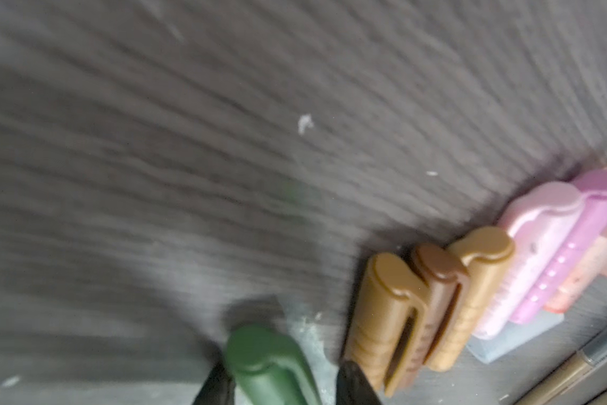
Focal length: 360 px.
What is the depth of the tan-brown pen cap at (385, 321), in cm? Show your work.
Physical span ≈ 1.7 cm
Endpoints: (353, 313), (421, 331)
Span in pixels = √((421 − 353)² + (331 − 313)²) = 70 px
Distance from the camera = focal length × physical span / span in pixels = 360 × 1.7 / 70 = 8.7 cm
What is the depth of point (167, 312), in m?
0.075
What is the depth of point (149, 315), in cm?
7.4
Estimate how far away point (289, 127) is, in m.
0.060
